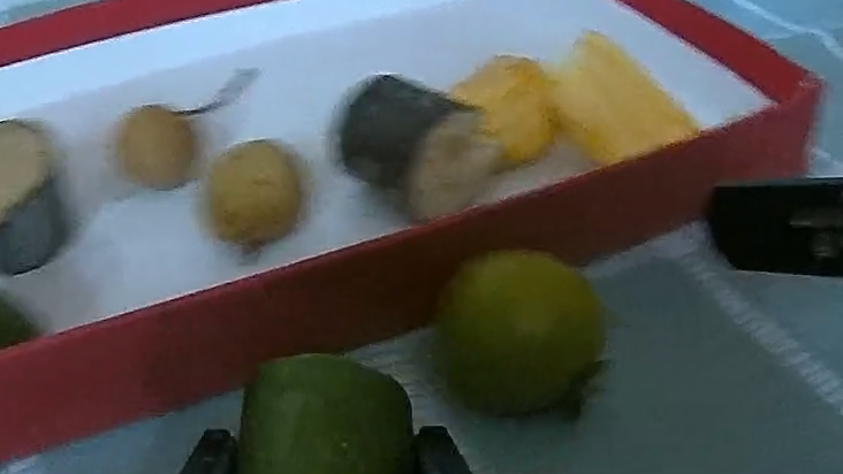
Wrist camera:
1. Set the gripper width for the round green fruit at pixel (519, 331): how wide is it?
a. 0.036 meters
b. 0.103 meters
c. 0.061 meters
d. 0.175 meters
a
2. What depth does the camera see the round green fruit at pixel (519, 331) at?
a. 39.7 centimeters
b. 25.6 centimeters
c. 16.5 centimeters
c
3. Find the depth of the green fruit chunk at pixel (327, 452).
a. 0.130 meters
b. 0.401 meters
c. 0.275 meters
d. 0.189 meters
a
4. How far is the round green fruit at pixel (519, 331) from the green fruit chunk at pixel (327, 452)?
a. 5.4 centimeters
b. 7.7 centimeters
a
